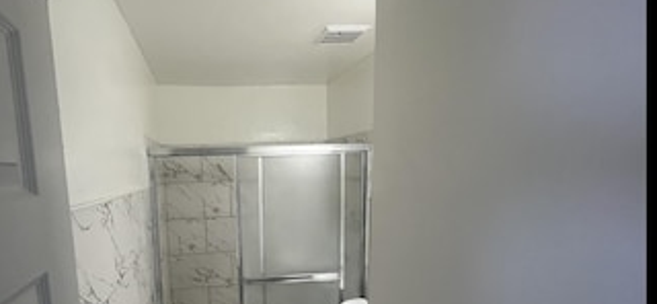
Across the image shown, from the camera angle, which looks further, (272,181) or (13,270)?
(272,181)

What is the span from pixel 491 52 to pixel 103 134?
1031 mm

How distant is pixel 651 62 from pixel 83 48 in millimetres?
1119

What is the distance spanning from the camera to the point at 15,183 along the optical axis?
0.44m

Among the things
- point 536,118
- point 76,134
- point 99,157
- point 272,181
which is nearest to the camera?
point 536,118

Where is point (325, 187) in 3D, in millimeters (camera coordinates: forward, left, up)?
(2514, 31, -230)

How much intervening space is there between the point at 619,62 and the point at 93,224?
3.46 ft

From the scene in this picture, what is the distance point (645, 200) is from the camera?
47 cm

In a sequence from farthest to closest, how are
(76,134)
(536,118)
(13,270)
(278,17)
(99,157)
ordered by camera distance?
1. (278,17)
2. (99,157)
3. (76,134)
4. (536,118)
5. (13,270)

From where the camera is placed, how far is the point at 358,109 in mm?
2479

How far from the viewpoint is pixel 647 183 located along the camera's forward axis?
0.47 m

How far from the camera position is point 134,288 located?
139 cm

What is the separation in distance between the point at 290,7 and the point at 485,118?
45.0 inches

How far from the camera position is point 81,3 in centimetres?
103

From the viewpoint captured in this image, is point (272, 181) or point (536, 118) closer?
point (536, 118)

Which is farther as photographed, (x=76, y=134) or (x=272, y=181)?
(x=272, y=181)

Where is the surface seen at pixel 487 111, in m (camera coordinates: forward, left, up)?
(0.69, -0.23, 0.05)

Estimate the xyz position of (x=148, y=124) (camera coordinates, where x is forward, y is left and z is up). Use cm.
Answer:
(220, 105, 17)

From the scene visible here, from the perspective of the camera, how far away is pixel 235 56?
222 cm

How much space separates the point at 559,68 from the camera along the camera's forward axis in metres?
0.57

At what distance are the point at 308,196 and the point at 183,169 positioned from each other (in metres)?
0.88

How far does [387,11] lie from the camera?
101cm

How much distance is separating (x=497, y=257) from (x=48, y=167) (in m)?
0.70
